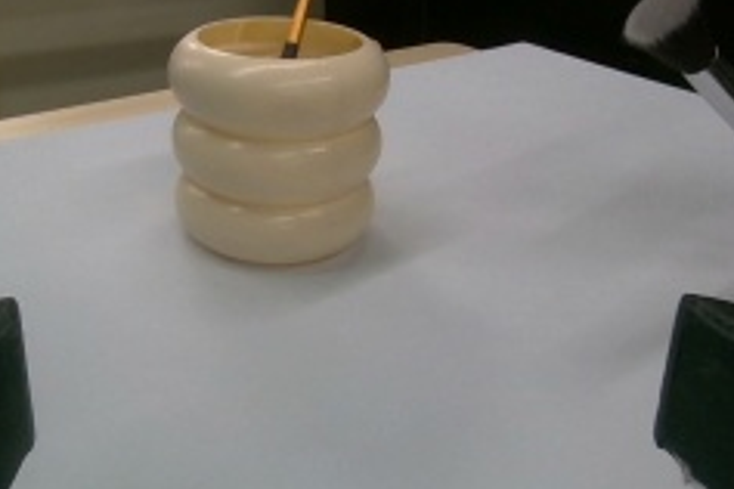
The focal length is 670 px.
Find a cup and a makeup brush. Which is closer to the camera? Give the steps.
Cup: at (277, 131), depth ≈ 28.6 cm
Makeup brush: at (664, 29), depth ≈ 24.3 cm
Depths: 24.3 < 28.6
Answer: makeup brush
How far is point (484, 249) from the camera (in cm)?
34.9
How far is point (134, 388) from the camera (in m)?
0.255
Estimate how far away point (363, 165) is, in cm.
31.6
